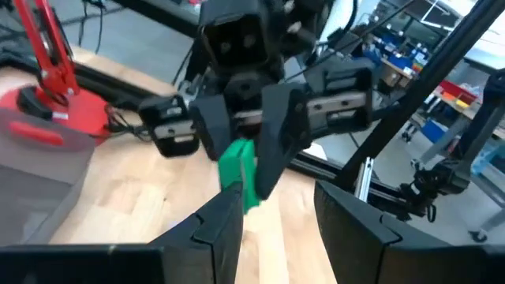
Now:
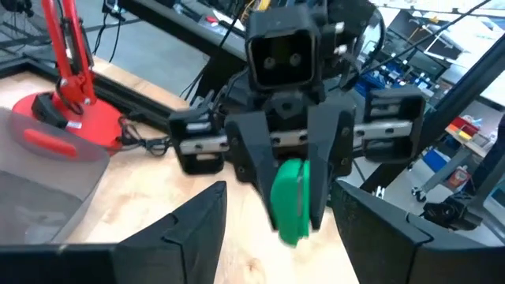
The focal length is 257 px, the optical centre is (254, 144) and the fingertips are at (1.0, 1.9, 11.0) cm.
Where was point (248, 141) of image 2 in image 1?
[208, 123]
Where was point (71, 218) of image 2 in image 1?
[61, 203]
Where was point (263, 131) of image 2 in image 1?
[222, 113]
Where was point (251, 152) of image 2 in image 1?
[211, 134]
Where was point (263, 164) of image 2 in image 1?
[222, 144]
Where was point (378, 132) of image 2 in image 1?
[334, 105]
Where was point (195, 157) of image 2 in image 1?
[172, 140]
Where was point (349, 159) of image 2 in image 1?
[307, 133]
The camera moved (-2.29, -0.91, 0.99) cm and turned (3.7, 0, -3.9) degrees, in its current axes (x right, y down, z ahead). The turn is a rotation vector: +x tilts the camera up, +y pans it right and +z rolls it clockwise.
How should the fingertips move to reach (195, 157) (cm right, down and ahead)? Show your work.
Same point in image 1: (172, 140)
Lens distortion: small
With the camera's turn undone = (172, 140) rotated by (-3.7, 0, 3.9) degrees = (172, 151)
Disparity in x = 172 - 195 = -23 px
Pixels from centre = 172 - 254 = -82 px
Depth = (focal length * move right - pixels from centre * move ahead) / disparity = (257 * (-2.29) - (-82) * 0.99) / (-23) = (-588.53 - (-81.18)) / (-23) = -507.35 / (-23) = 22.1 cm
Right of the camera = (x - centre x) * depth / focal length = (195 - 254) * 22.1 / 257 = -5.1 cm
Down from the camera = (y - centre y) * depth / focal length = (157 - 144) * 22.1 / 257 = 1.1 cm
Offset = (right, down, depth) - fingertips = (-5.1, 1.1, 22.1) - (1.0, 1.9, 11.0) = (-6.1, -0.8, 11.1) cm
Between the fingers? no
